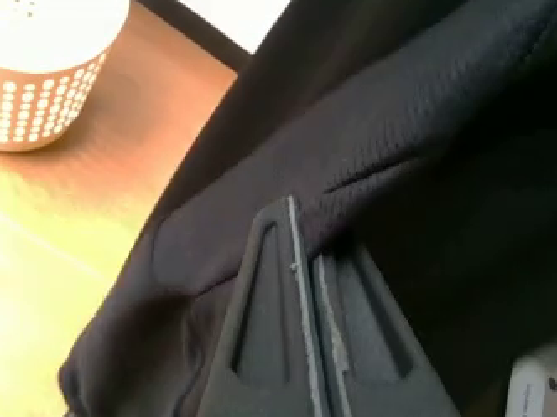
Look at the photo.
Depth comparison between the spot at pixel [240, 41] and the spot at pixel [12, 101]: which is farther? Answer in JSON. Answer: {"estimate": "spot at pixel [240, 41]"}
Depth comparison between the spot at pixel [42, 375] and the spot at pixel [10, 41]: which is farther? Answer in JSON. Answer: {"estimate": "spot at pixel [10, 41]"}
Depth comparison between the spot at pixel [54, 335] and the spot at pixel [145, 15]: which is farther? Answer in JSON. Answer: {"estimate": "spot at pixel [145, 15]"}
